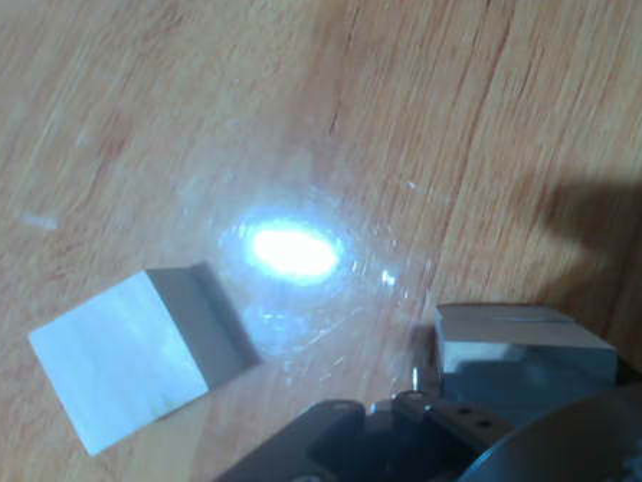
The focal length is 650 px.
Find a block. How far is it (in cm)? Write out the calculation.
Location: (143, 347)
Edges: (58, 396), (221, 305)
Apparent size = sqrt((221 - 58)^2 + (396 - 305)^2) = 187 px
Real size ≈ 7.1 cm
Depth = focal length * real size / apparent size = 650 * 7.1 / 187 = 24.7 cm
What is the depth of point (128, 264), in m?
0.29
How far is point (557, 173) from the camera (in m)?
0.29
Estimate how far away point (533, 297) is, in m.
0.28
